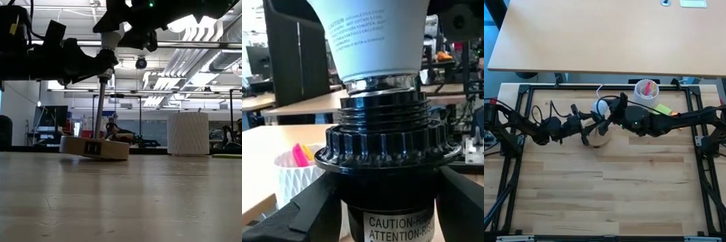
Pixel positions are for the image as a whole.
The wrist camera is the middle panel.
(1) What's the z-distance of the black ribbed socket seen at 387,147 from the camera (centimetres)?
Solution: Estimated at 8.4 cm.
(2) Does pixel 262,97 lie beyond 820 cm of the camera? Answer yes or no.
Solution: No.
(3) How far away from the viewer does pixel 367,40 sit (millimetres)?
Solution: Estimated at 85 mm.
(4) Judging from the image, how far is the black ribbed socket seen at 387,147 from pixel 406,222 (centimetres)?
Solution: roughly 2.8 cm
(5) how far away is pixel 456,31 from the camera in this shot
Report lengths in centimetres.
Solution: Somewhere near 15.1 cm.
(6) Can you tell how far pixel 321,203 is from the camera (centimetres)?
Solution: Somewhere near 7.2 cm.
